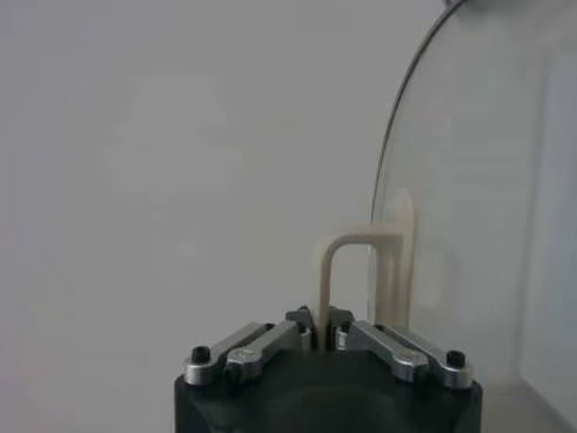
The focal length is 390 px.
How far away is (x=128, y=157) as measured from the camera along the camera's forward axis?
2.085 feet

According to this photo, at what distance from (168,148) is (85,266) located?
249 millimetres

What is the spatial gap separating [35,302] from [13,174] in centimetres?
22.2

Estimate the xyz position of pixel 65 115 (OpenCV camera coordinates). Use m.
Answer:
(-0.364, -0.164, 0.641)

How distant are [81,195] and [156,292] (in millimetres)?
203

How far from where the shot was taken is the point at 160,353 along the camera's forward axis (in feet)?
2.177

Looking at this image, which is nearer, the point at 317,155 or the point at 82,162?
the point at 317,155

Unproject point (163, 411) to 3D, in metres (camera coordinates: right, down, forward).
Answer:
(-0.216, 0.337, 0.674)

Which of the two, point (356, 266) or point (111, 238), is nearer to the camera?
point (356, 266)

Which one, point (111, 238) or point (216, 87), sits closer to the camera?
point (216, 87)

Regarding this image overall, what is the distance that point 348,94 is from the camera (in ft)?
1.889

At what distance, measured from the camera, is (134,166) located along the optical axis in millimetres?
636

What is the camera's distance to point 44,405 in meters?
0.706

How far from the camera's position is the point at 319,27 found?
57.2cm

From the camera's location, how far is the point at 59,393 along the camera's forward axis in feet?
2.284

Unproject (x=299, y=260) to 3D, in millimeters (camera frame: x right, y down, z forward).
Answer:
(17, 69, 611)

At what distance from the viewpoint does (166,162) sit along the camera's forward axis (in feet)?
2.061

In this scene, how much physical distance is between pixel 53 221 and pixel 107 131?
0.182m

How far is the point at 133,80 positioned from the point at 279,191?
0.291 metres

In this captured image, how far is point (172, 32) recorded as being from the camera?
60.2 centimetres

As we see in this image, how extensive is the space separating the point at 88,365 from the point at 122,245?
0.226 meters
